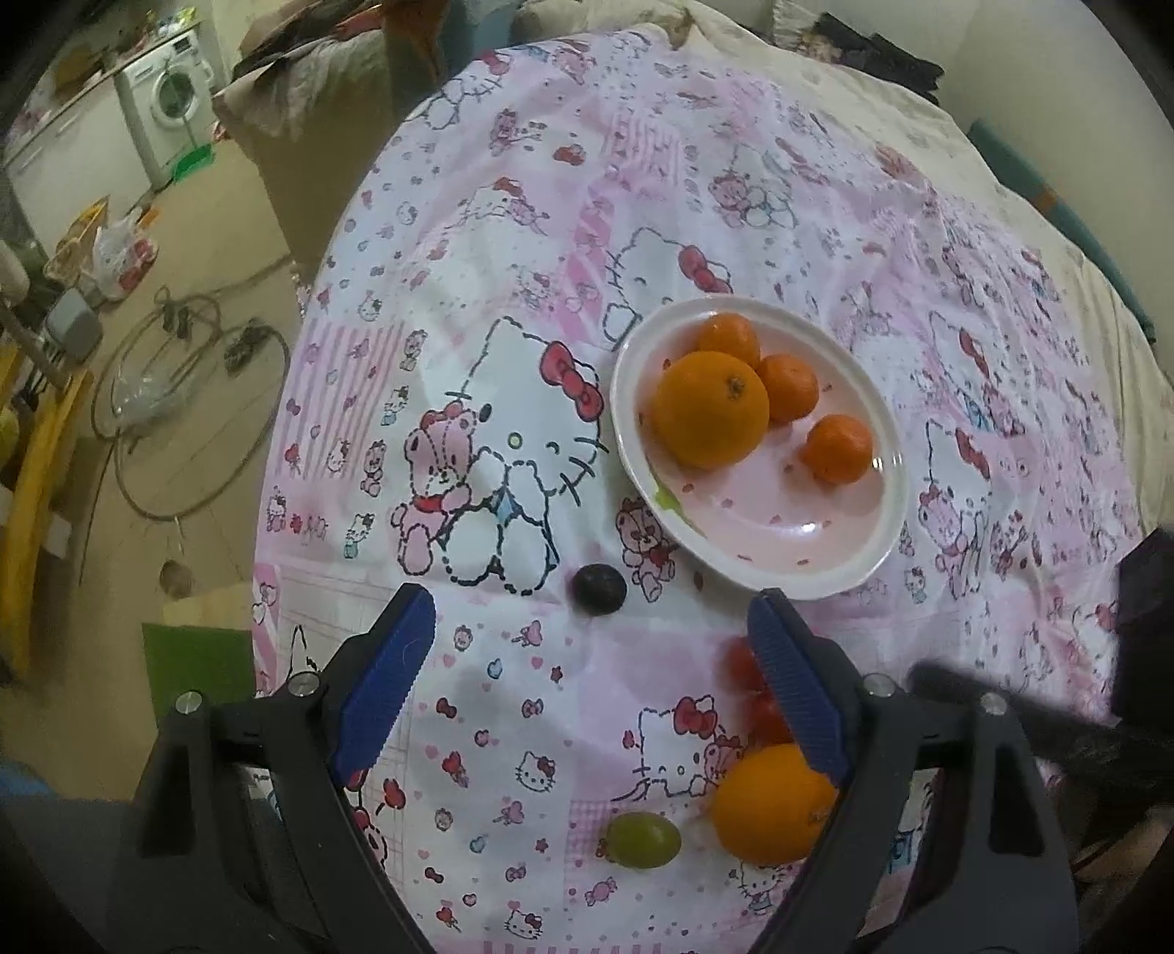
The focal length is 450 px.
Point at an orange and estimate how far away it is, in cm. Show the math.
Position in the image: (711, 405)
Edges: (678, 359), (741, 459)
Size in pixels = sqrt((741 - 678)^2 + (459 - 359)^2) = 118 px
Actual size: about 6.0 cm
Depth = focal length * actual size / size in pixels = 450 * 6.0 / 118 = 22.9 cm
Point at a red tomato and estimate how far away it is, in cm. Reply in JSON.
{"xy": [743, 671], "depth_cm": 19.9}
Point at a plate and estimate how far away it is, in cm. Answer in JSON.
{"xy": [760, 518], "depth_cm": 24.2}
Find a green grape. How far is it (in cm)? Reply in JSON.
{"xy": [642, 839], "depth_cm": 13.9}
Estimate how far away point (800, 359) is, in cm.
28.4
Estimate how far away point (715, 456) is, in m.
0.222
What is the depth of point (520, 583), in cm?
19.2
